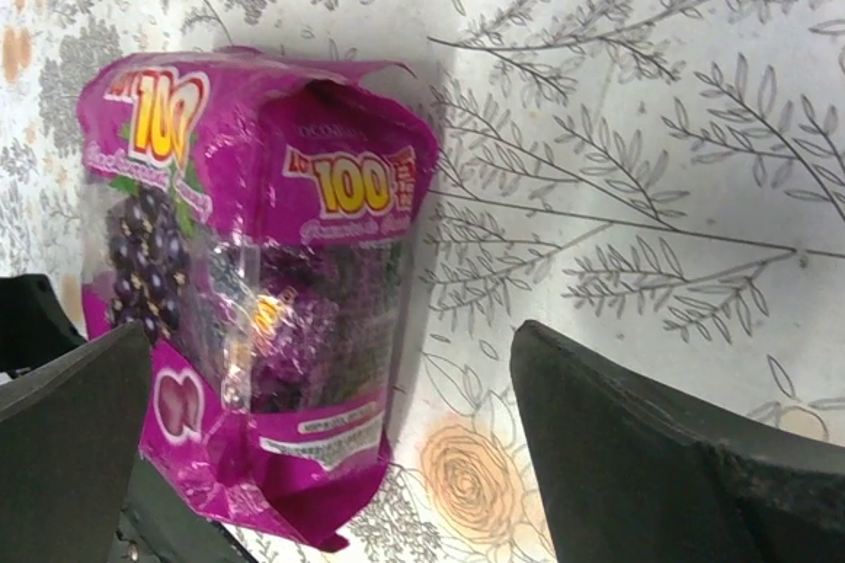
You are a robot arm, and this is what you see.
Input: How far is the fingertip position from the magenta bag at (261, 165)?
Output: 1.9in.
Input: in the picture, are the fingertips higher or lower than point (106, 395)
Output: Higher.
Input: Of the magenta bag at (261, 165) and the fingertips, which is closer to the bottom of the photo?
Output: The fingertips.
